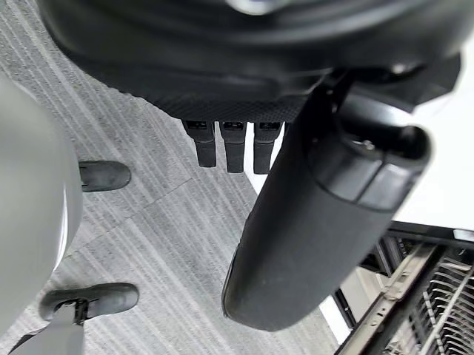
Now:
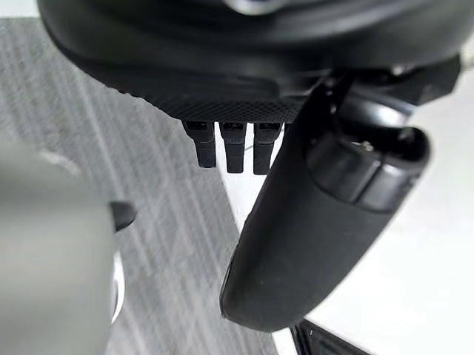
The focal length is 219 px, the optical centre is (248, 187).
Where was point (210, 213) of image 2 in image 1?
hidden
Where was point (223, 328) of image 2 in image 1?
[234, 241]
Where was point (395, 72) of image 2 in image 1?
on the gripper
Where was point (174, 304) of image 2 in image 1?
[182, 225]
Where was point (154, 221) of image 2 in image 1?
[140, 148]
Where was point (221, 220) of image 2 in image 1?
hidden
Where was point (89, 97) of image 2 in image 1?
[30, 17]
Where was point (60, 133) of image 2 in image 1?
[11, 63]
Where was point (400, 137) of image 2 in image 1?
on the gripper
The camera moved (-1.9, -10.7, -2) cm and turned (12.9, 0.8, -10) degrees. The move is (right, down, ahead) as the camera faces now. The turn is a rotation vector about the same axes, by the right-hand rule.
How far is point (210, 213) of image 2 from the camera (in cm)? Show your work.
Same point in image 1: hidden, so can't triangulate
Depth by eye ~ 65.5 cm
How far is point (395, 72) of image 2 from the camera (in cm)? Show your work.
Same point in image 1: it moves with the camera, so can't triangulate
Depth by eye ~ 4.3 cm
